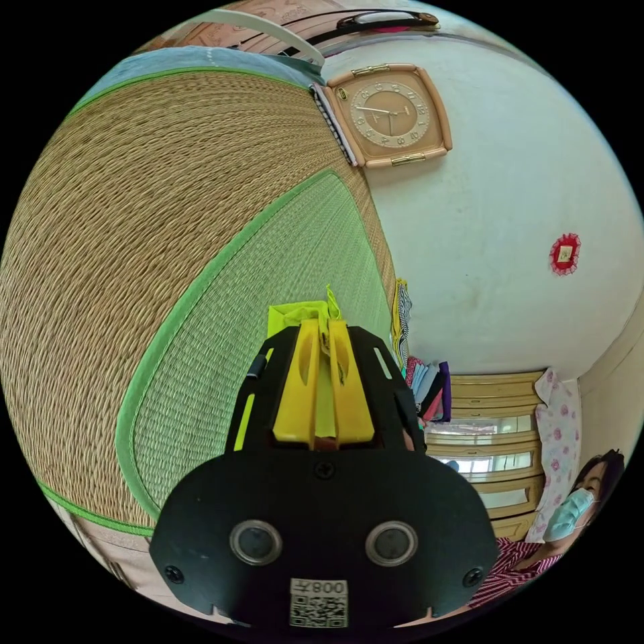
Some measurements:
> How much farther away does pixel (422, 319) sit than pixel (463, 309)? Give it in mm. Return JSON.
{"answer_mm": 226}
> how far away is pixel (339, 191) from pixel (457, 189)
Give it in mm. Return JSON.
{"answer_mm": 617}
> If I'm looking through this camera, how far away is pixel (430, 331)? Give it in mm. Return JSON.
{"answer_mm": 1463}
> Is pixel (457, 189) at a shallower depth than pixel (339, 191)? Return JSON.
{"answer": false}
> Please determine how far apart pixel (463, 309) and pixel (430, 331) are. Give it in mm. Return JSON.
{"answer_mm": 369}
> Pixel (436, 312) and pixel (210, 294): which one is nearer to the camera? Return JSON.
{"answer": "pixel (210, 294)"}
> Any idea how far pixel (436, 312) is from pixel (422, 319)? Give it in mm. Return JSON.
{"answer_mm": 131}
